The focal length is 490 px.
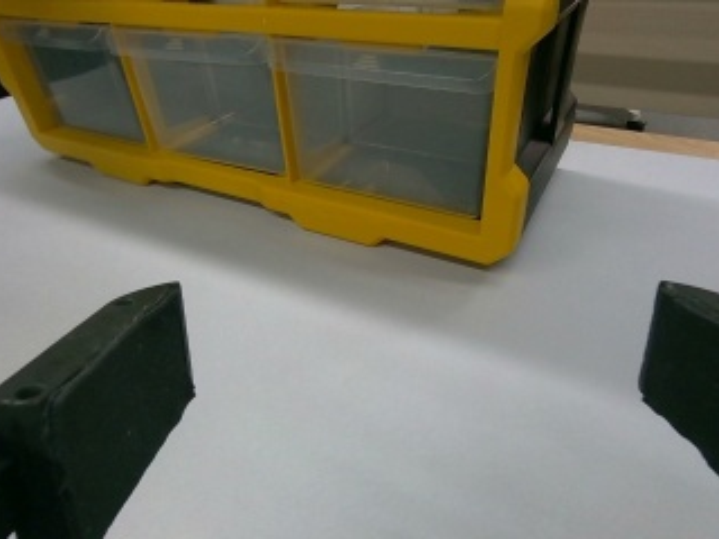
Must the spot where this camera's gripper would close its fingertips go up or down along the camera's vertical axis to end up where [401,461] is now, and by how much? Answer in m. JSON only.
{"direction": "down", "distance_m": 0.060}

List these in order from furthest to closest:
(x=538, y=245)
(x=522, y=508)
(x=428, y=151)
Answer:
(x=538, y=245) > (x=428, y=151) > (x=522, y=508)

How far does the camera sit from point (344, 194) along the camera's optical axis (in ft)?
0.907

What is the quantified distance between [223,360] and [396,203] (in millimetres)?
121

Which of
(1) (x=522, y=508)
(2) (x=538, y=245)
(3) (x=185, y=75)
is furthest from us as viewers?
(3) (x=185, y=75)

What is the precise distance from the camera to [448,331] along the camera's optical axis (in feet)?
0.716

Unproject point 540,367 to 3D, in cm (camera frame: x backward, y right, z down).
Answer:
(-19.8, 7.4, 4.0)

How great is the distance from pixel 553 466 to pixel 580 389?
1.48 inches

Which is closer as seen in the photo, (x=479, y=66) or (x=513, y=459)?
(x=513, y=459)

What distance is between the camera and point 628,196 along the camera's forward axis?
12.04 inches

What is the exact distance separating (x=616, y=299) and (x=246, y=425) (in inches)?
6.91

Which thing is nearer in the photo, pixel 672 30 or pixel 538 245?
pixel 538 245

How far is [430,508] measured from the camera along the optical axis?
0.154 metres

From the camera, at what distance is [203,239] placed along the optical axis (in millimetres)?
295

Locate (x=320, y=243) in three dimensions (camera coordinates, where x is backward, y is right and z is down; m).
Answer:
(-0.282, -0.022, -0.015)

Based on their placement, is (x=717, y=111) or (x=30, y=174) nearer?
(x=30, y=174)

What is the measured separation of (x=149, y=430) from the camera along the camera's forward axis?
3.28 inches

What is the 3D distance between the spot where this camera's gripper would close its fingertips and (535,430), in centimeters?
9.6

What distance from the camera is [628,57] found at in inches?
45.52

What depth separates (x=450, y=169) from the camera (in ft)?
0.791

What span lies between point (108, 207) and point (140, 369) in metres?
0.294

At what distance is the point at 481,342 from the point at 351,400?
0.063 meters

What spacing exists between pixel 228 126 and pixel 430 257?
5.94 inches

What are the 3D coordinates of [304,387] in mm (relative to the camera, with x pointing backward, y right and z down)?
(-198, -22, 48)

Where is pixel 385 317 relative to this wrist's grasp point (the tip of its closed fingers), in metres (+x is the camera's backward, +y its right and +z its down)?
(-0.116, 0.000, 0.016)

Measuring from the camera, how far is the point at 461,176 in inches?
9.44

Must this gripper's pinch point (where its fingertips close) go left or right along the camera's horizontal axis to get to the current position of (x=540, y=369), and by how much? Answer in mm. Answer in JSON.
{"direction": "right", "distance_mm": 62}
